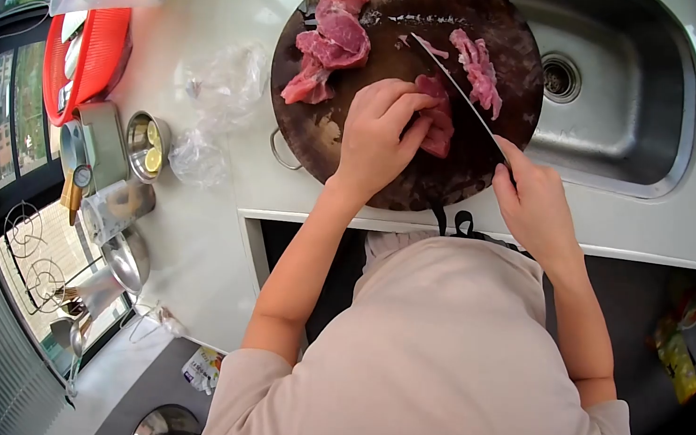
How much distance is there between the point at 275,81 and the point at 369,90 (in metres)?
0.155

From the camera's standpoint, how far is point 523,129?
280 mm

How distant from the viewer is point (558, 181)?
0.688 ft

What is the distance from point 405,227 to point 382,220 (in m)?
0.040

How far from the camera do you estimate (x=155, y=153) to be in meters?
0.499

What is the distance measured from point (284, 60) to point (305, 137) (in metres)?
0.112

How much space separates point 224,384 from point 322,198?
0.748 feet

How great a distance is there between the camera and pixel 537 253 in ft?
0.712

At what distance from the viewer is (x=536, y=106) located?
26.6 centimetres

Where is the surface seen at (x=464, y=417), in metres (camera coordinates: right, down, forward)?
(0.068, 0.120, 0.133)

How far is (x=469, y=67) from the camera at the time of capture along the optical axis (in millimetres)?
267

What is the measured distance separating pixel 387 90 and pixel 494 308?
0.719 feet

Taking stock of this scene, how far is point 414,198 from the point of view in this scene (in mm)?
359

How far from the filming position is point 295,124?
0.364 meters

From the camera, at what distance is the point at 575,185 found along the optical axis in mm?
315

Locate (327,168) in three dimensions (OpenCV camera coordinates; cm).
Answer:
(-2.7, -6.4, 38.0)

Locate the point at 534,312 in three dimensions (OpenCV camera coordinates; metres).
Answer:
(0.225, 0.112, 0.282)
